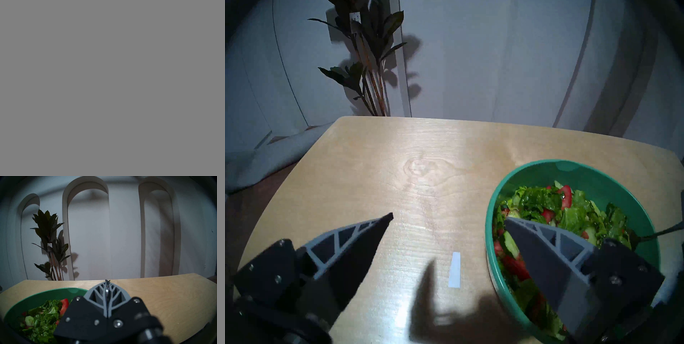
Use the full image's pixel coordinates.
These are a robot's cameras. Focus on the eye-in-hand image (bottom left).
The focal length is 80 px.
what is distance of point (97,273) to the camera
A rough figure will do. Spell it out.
one hundred sixty-four centimetres
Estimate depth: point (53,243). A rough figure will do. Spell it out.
one hundred twenty-four centimetres
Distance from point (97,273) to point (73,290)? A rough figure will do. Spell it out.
one hundred forty-three centimetres
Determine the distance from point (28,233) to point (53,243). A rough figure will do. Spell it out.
ninety-eight centimetres
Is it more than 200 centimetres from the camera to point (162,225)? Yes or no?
no
